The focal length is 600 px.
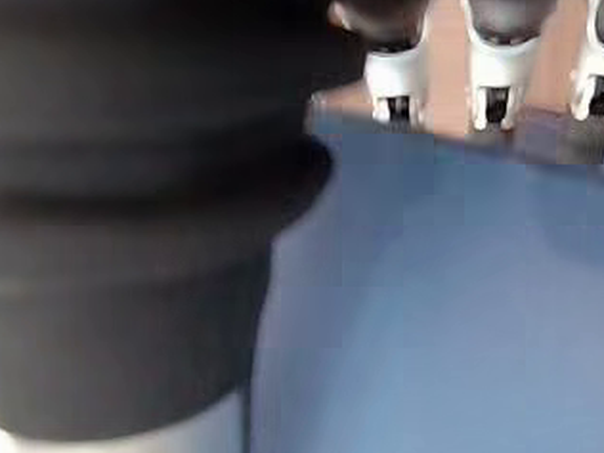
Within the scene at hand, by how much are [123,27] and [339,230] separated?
55 millimetres

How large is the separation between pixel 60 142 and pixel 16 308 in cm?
1.6

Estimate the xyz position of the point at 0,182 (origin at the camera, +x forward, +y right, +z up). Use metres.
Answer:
(0.054, -0.024, 0.003)

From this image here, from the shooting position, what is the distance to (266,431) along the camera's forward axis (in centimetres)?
9.4

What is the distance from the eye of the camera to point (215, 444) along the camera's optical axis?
0.068m

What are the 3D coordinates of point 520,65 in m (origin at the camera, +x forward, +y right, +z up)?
(0.157, 0.055, 0.040)

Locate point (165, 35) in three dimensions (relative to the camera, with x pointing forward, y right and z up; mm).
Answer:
(52, -10, 14)

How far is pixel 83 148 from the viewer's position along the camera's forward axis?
53mm

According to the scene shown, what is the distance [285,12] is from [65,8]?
18 mm

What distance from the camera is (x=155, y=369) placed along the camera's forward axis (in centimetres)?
6.1

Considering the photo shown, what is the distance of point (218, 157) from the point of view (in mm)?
58

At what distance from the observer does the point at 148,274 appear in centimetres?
5.6

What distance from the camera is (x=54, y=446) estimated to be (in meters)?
0.063

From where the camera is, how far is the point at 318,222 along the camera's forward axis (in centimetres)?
10.1

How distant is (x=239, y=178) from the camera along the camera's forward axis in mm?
59
